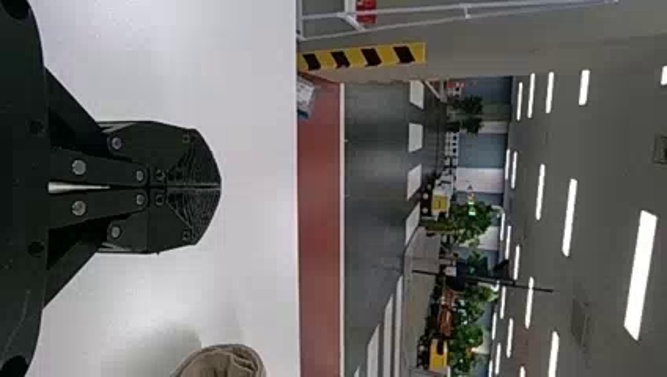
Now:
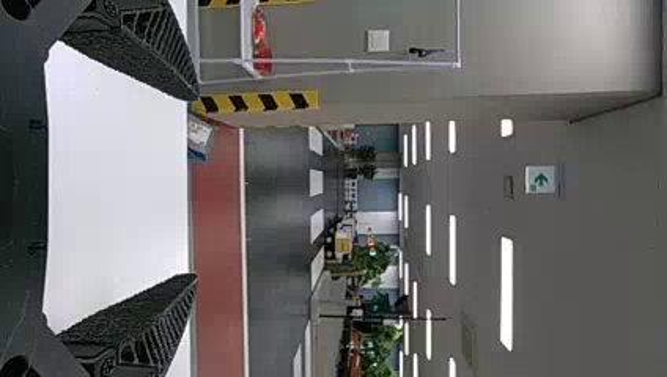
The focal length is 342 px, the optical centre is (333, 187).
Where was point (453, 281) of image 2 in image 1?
[567, 252]
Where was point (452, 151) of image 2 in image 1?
[581, 103]
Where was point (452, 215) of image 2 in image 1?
[573, 179]
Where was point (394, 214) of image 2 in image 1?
[499, 172]
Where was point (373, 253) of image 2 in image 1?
[473, 213]
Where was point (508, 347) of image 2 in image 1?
[635, 337]
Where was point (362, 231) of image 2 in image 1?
[461, 189]
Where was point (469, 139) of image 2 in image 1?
[609, 88]
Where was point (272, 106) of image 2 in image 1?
[375, 61]
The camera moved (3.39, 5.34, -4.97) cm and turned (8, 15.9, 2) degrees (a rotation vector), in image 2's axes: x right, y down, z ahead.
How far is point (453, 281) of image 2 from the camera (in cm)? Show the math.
Match in image 1: (567, 252)
Lens distortion: small
With the camera's turn undone = (567, 252) rotated by (-8, -15.9, -2) degrees = (455, 285)
Disparity in y = 285 - 281 = 4 px, too small to triangulate
Estimated depth ≈ 619.8 cm
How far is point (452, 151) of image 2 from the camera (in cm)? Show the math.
Match in image 1: (581, 103)
Lens distortion: small
With the camera's turn undone = (581, 103) rotated by (-8, -15.9, -2) degrees = (452, 155)
Disparity in y = 155 - 151 = 4 px, too small to triangulate
Estimated depth ≈ 641.2 cm
